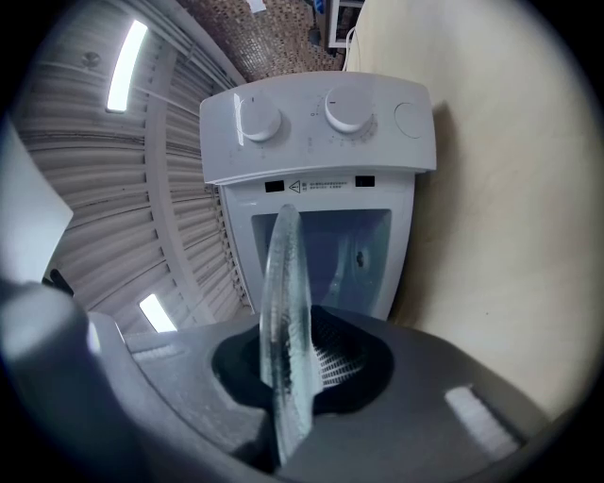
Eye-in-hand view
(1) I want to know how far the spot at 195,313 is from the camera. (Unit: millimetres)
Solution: 1684 mm
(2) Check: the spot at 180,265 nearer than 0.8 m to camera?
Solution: no
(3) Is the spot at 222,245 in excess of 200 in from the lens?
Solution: no
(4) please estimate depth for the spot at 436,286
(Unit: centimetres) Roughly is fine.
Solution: 13 cm
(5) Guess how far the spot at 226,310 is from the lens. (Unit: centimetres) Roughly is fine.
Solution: 254 cm
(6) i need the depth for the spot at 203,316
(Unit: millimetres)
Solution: 1697 mm
